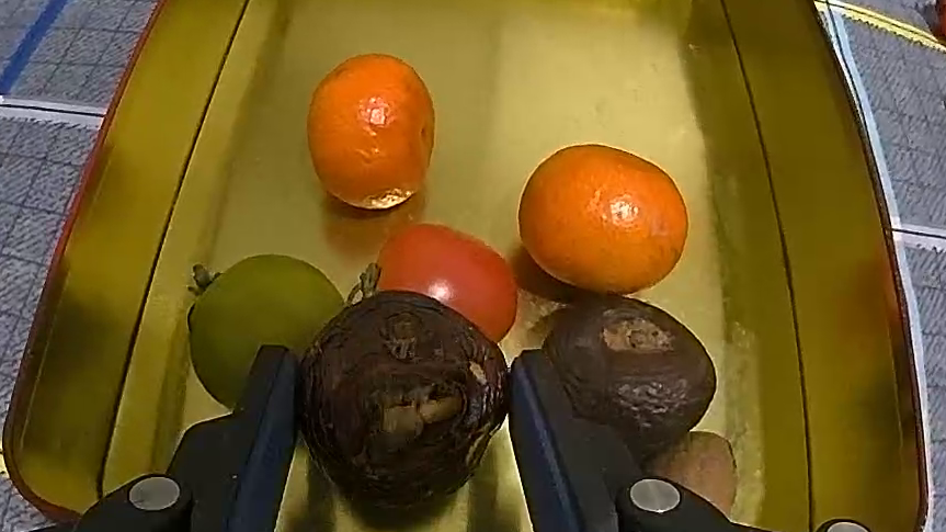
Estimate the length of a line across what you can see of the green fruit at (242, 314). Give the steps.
Real span ≈ 3.2 cm
Opposite edges: (189, 357), (307, 263)
Span in pixels = √((307 − 189)² + (357 − 263)²) = 151 px
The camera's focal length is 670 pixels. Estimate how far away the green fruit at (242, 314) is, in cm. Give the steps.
Depth = focal length × real span / span in pixels = 670 × 3.2 / 151 = 14.2 cm
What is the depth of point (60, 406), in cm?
11.9
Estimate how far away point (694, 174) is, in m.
0.19
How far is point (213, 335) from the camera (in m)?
0.13
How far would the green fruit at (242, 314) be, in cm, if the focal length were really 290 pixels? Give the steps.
Depth = focal length × real span / span in pixels = 290 × 3.2 / 151 = 6.1 cm
